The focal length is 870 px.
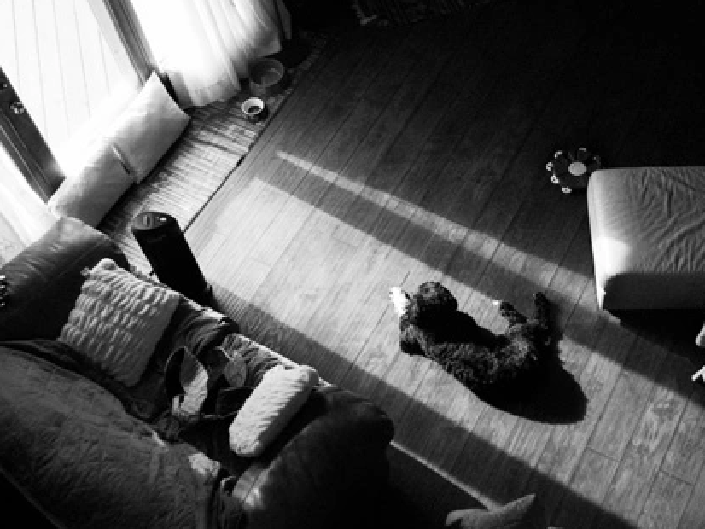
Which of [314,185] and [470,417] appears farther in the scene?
[314,185]

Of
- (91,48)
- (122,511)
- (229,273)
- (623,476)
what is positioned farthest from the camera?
(91,48)

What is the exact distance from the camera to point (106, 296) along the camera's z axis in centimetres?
315

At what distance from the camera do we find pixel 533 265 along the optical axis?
3.62 m

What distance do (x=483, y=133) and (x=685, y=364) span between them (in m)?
1.39

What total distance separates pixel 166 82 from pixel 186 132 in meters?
0.26

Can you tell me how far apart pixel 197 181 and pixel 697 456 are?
2.41 metres

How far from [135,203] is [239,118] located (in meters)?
0.67

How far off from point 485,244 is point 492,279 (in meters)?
0.17

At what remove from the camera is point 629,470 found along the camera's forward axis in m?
3.11

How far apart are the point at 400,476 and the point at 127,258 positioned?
145 cm

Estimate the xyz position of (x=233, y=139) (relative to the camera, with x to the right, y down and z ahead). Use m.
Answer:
(-0.58, -0.61, 4.19)

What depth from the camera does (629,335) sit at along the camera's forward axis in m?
3.40

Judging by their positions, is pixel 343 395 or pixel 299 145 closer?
pixel 343 395

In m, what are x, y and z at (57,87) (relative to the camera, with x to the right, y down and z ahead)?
(-1.48, -0.89, 4.37)

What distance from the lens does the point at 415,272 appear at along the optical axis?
3659 millimetres

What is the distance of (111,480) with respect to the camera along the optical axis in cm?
262

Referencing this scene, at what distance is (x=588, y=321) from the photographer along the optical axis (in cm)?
345

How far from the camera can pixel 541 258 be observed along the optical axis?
364 cm

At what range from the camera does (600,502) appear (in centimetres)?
305

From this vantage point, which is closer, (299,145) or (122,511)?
(122,511)

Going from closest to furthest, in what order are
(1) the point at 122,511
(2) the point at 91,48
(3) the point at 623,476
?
(1) the point at 122,511 → (3) the point at 623,476 → (2) the point at 91,48

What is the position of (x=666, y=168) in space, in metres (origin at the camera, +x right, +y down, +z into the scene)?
(1.27, -0.39, 3.50)
